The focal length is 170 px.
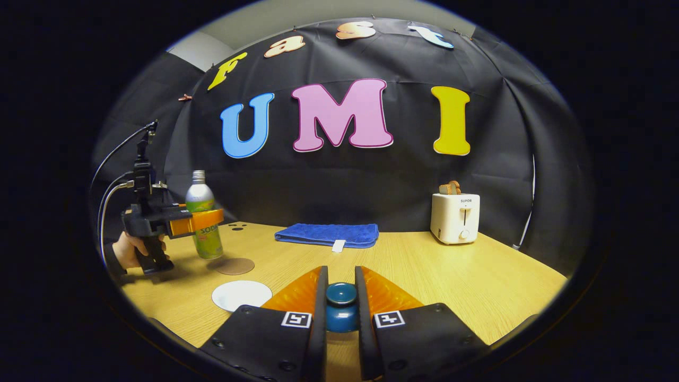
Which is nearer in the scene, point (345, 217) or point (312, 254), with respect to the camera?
point (312, 254)

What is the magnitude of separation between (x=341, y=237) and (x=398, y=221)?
24.6 cm

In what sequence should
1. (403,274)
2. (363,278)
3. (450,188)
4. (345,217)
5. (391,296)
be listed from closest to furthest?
(391,296)
(363,278)
(403,274)
(450,188)
(345,217)

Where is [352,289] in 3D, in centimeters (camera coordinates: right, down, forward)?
(0.8, 7.3, 10.0)

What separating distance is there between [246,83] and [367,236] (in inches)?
42.10

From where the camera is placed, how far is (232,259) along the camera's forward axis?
36.7cm

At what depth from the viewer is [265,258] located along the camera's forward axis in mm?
409

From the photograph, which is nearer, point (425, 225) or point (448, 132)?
point (448, 132)

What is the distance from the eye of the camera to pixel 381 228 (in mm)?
677

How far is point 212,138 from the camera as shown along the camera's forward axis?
0.747 meters

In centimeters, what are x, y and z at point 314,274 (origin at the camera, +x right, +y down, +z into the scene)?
(-2.1, 7.3, 12.6)

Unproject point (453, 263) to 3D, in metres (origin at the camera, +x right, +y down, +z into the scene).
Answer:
(0.266, 0.181, 0.306)

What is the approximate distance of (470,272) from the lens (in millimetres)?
243

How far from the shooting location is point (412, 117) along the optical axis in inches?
20.33

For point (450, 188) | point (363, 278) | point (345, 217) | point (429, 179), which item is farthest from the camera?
point (345, 217)

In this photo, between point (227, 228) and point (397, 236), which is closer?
point (397, 236)

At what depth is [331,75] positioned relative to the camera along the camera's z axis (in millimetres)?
552

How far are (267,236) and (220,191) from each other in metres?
0.510

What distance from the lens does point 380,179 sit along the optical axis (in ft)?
2.053

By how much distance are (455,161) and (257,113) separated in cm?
90.2

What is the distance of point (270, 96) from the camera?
0.638 metres

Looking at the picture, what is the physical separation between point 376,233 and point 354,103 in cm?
56.1

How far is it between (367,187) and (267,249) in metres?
0.442
